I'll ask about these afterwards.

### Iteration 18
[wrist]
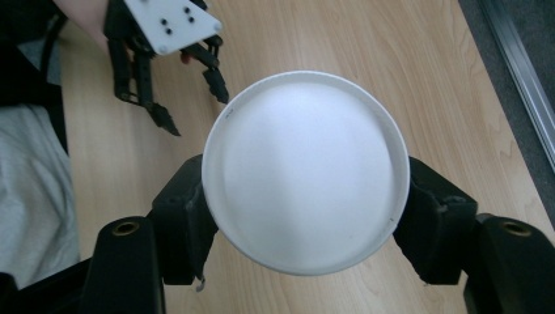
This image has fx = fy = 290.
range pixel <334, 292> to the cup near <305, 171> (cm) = 32.1
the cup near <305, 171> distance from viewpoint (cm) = 8.1

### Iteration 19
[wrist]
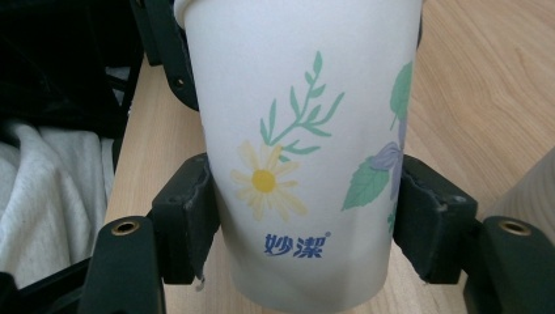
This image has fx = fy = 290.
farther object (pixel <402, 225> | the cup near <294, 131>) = pixel <402, 225>
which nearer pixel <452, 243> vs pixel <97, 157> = pixel <452, 243>

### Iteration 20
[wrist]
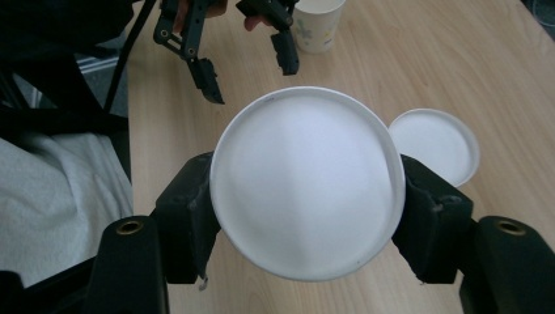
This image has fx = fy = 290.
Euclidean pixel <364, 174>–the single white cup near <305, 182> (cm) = 1.6

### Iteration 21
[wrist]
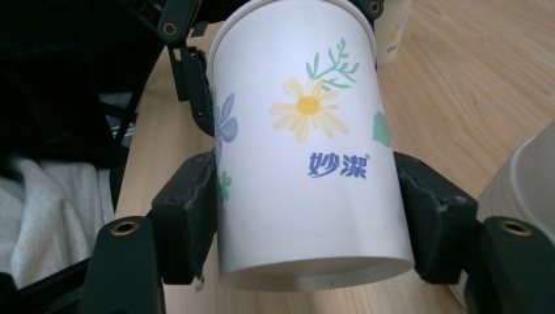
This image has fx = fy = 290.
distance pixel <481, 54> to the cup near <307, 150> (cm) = 34.2

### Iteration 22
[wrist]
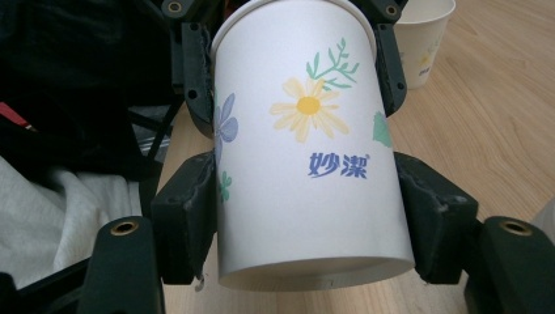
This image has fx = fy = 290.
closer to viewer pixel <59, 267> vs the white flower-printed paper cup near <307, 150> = white flower-printed paper cup near <307, 150>
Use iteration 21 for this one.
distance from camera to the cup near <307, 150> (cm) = 7.1

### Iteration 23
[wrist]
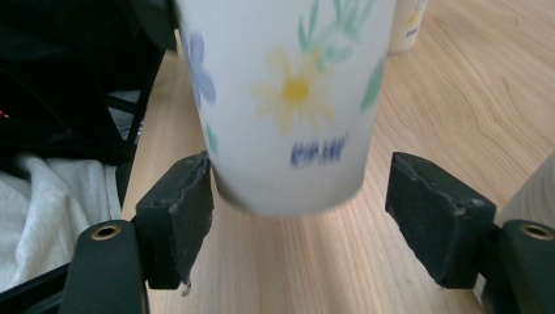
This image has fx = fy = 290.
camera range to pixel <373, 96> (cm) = 8.3
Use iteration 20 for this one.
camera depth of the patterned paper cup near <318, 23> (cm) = 35.6
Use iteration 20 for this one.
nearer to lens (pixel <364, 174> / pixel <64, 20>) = pixel <364, 174>
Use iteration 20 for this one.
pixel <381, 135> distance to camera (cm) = 7.4
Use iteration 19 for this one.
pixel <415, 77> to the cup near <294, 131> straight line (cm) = 21.9
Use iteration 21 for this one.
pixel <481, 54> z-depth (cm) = 31.1
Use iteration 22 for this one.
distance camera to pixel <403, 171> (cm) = 8.0
